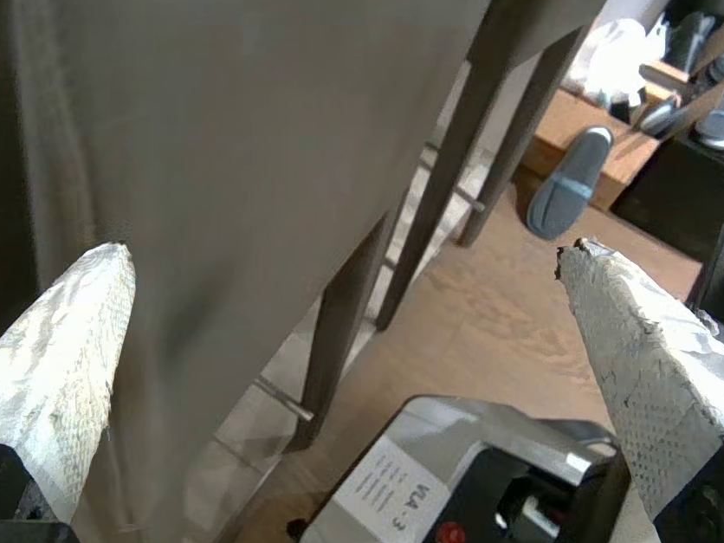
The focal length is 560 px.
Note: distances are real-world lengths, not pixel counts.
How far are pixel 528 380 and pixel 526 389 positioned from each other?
2.2 centimetres

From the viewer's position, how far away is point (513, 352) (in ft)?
3.755

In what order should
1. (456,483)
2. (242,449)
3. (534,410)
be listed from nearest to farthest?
(456,483) < (242,449) < (534,410)

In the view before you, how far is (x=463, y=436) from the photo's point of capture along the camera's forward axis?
67.8 cm

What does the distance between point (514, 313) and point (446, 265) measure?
0.588ft

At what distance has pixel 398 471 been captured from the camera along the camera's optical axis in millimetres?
628

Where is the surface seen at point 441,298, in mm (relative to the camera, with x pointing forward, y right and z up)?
(1203, 164, -57)

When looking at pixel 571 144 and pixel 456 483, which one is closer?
pixel 456 483

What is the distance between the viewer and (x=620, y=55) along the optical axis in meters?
1.466

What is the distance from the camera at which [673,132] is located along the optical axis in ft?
4.514

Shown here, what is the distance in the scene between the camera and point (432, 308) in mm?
1174

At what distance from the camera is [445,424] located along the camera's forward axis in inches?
26.91

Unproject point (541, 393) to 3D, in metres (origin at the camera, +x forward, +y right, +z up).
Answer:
(1.092, 0.337, -0.232)

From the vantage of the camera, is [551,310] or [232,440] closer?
[232,440]

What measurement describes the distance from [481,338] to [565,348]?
7.33 inches

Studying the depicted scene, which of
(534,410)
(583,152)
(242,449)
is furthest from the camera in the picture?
(583,152)

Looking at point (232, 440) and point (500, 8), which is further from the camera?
point (232, 440)

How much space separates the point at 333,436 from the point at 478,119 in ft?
1.717

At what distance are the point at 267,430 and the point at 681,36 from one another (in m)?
1.616

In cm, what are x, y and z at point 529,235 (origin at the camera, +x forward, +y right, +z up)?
(144.7, 41.3, 9.0)

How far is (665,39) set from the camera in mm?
1638

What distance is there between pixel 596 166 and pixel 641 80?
256 mm

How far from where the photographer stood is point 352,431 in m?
0.915
